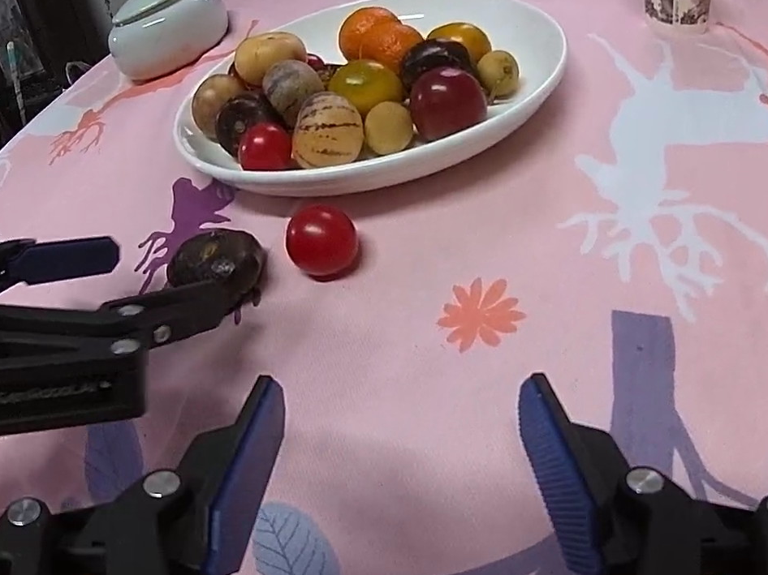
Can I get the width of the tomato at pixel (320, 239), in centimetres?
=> 3.3cm.
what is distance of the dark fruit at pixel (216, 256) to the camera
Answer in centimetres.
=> 21.3cm.
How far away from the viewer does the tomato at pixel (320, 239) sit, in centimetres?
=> 20.9cm.
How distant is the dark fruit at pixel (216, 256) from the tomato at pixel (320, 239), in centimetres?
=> 4.9cm.
